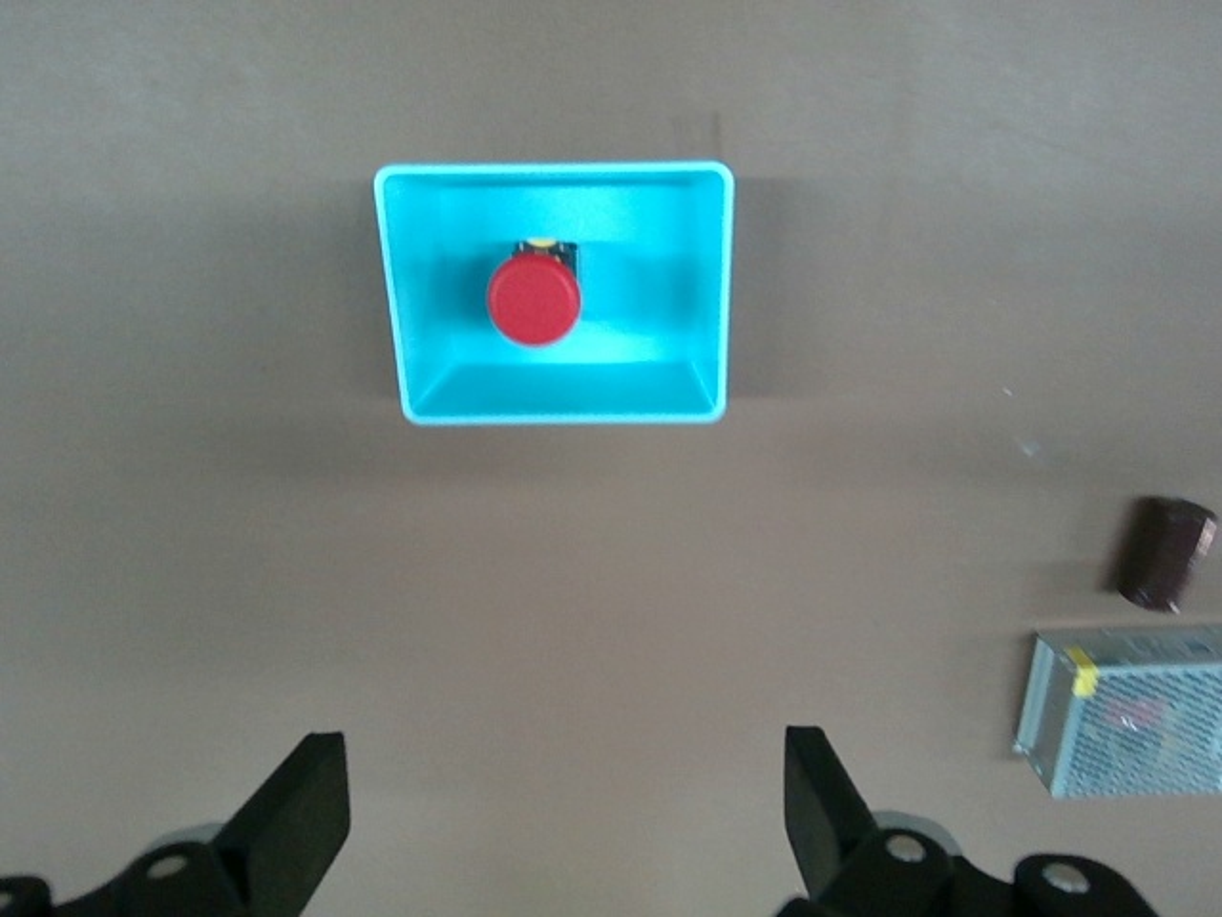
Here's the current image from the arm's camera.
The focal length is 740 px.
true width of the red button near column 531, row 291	3.7 cm.
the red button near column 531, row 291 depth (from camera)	30.0 cm.
